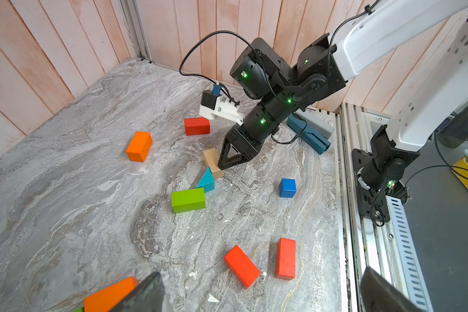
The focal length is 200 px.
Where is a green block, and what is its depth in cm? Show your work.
Position in the image: (188, 200)
Edge pixels: (171, 203), (204, 197)
Size in pixels = √((204 - 171)² + (203 - 197)²) = 34 px
True size ≈ 5.9 cm
Depth = focal length × true size / size in pixels = 200 × 5.9 / 34 = 34.7 cm
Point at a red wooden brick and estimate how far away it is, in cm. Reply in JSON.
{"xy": [236, 259], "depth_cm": 33.3}
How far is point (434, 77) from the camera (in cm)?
33.1
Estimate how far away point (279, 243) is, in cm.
36.9
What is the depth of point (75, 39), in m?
0.486
